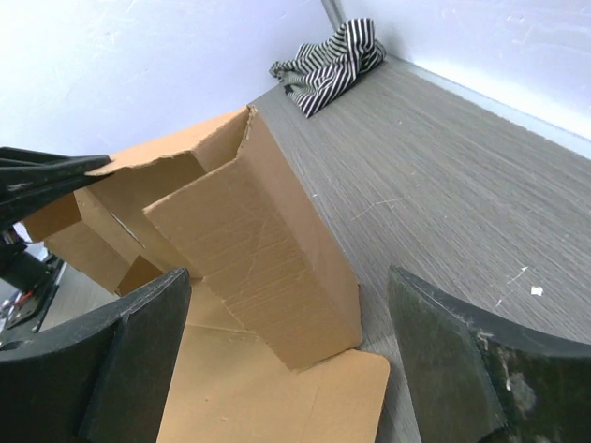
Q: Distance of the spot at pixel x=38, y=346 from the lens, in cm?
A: The spot at pixel x=38, y=346 appears at a camera distance of 6.9 centimeters.
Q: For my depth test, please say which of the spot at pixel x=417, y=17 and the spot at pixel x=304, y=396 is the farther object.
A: Depth comparison of the spot at pixel x=417, y=17 and the spot at pixel x=304, y=396: the farther is the spot at pixel x=417, y=17.
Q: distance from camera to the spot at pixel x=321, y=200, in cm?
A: The distance from the camera to the spot at pixel x=321, y=200 is 44.2 centimeters.
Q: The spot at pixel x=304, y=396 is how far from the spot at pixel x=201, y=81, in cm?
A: distance from the spot at pixel x=201, y=81 to the spot at pixel x=304, y=396 is roughly 75.9 centimeters
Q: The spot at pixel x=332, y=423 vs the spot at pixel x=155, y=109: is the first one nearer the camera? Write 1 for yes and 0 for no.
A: 1
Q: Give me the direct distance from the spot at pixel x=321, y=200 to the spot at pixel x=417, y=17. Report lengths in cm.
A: In the real scene, the spot at pixel x=321, y=200 and the spot at pixel x=417, y=17 are separated by 29.5 centimeters, point to point.
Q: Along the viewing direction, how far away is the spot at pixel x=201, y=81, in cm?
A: From where the picture was taken, the spot at pixel x=201, y=81 is about 84.2 centimeters away.
